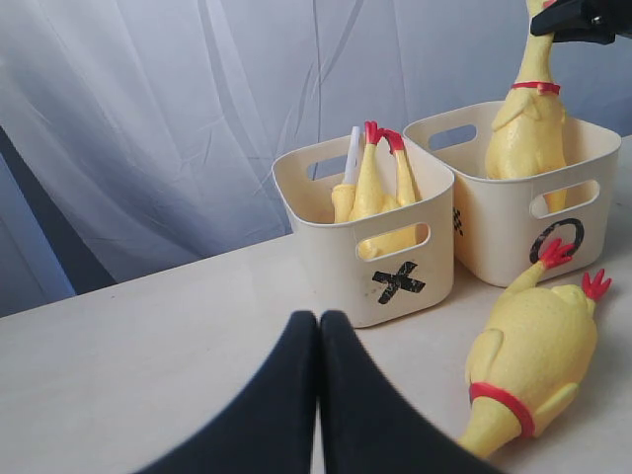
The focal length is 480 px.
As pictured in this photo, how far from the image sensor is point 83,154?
33.96 inches

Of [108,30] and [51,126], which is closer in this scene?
[108,30]

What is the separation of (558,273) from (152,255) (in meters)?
0.799

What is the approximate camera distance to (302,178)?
0.696 meters

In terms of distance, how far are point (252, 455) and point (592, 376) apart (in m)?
0.468

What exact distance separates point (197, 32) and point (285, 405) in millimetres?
763

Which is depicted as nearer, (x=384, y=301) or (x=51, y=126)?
(x=384, y=301)

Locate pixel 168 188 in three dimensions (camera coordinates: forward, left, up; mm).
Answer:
(894, 269, 49)

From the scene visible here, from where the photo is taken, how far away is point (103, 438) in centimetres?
48.0

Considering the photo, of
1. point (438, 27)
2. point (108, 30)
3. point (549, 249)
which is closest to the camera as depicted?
point (549, 249)

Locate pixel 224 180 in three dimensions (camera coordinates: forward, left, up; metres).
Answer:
(0.885, 0.164, 0.063)

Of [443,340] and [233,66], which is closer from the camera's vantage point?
[443,340]

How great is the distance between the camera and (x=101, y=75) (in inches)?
30.52

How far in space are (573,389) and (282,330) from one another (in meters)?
0.304

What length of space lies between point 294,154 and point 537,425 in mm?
439

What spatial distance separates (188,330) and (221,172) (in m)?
0.349

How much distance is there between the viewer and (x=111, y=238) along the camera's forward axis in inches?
39.74

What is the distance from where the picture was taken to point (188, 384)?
20.56 inches

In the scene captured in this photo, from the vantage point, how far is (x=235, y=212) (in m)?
0.925

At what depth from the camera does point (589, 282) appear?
1.686 ft

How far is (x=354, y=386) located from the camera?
0.269 ft

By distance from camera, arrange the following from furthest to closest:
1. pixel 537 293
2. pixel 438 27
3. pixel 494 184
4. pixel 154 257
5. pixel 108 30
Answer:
pixel 154 257 > pixel 438 27 > pixel 108 30 > pixel 494 184 > pixel 537 293

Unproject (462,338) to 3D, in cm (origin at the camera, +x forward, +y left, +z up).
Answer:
(50.6, -15.3, -12.8)
